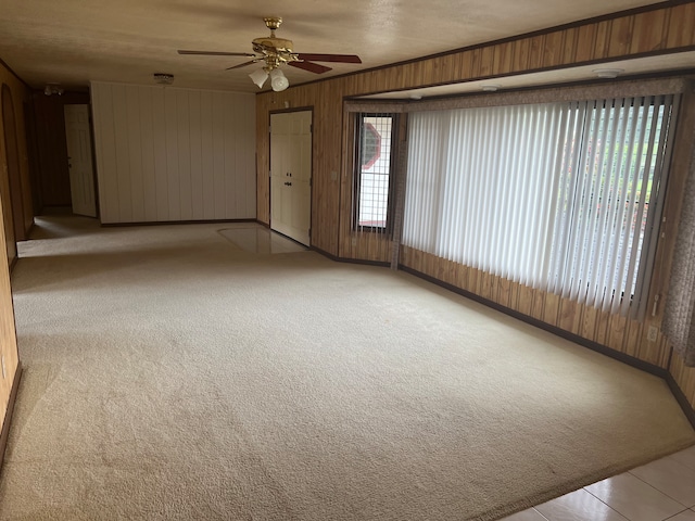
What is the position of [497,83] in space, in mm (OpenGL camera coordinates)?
(1238, 1462, -4156)

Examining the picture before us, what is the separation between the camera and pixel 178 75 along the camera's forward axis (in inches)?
270

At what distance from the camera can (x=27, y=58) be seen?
569 centimetres

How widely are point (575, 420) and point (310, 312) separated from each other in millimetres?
2425

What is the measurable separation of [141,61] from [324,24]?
10.1 ft

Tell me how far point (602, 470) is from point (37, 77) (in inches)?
346

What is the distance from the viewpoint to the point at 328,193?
22.1ft

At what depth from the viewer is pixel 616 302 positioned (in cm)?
373

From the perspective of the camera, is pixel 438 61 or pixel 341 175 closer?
pixel 438 61

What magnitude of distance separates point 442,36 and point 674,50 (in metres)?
1.59

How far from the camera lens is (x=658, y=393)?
3.31 meters

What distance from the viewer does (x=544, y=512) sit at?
2199 millimetres

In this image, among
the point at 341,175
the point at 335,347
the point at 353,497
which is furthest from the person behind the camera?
the point at 341,175

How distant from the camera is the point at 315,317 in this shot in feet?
14.8

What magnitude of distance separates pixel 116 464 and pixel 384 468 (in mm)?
1282

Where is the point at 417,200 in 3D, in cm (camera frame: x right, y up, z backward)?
(81, 70, -586)

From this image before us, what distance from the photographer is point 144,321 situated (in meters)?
4.24

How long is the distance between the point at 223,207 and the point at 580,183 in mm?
6775

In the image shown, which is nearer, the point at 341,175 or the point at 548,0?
the point at 548,0

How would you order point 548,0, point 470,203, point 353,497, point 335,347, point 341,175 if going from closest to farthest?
point 353,497
point 548,0
point 335,347
point 470,203
point 341,175

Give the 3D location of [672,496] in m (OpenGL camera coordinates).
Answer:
(1.51, -1.10, -2.35)

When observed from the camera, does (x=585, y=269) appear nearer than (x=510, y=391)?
No

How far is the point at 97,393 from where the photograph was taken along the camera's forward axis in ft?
10.0
